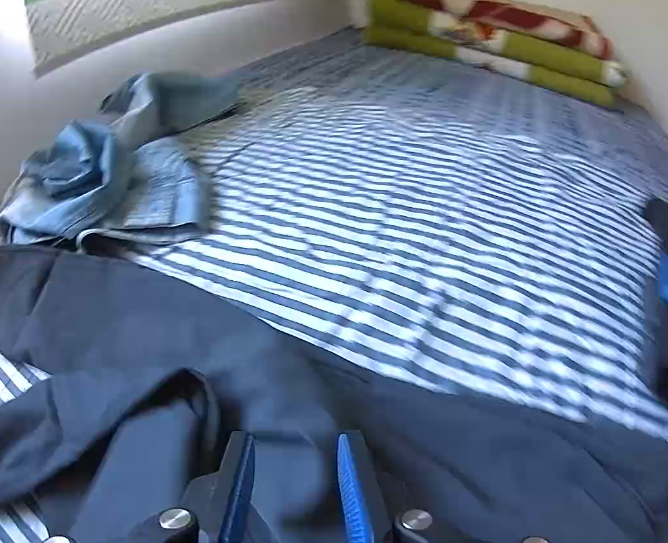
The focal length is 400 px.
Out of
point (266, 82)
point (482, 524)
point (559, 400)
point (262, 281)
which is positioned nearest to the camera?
point (482, 524)

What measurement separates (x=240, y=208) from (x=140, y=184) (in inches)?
5.62

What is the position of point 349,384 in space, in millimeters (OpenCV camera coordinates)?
(12, 81, 281)

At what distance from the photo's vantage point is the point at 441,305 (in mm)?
357

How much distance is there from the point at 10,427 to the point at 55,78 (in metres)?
0.699

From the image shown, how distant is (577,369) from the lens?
1.002ft

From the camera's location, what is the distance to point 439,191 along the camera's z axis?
50.1cm

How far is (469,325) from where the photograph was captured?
34.1cm

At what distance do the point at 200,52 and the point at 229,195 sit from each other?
0.717 m

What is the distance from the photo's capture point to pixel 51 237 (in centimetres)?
38.5

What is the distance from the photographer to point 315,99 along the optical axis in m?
0.783

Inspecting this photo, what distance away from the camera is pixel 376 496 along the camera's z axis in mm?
80

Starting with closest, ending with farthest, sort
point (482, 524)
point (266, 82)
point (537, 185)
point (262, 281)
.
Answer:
point (482, 524), point (262, 281), point (537, 185), point (266, 82)

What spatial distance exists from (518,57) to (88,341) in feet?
4.575

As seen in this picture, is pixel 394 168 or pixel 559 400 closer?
pixel 559 400

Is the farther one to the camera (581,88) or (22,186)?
(581,88)

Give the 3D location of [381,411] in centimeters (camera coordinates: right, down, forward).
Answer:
(3.5, 9.6, 26.4)

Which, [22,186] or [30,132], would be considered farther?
[30,132]

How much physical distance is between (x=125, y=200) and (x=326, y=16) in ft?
4.801

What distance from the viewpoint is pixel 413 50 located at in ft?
4.158

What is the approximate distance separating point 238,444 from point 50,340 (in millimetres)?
321

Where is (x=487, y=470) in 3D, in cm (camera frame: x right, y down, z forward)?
(10.6, 12.7, 22.8)

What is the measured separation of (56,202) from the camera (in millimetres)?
422
